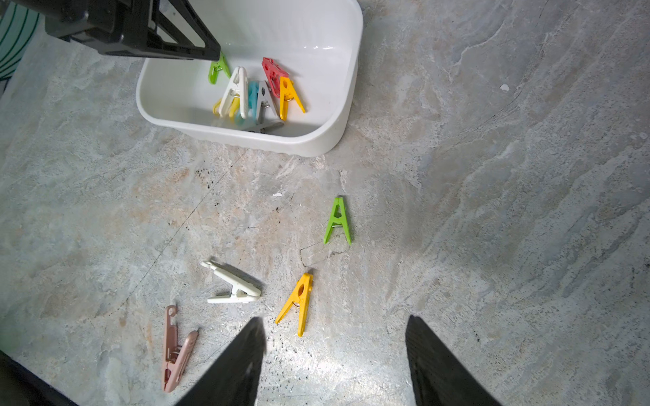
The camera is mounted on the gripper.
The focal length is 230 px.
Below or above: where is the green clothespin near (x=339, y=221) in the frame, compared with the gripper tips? above
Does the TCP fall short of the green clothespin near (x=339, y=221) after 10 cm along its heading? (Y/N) Y
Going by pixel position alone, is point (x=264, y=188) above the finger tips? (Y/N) Y
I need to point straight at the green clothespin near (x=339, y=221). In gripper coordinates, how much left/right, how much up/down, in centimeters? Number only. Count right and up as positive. (0.8, -3.9)
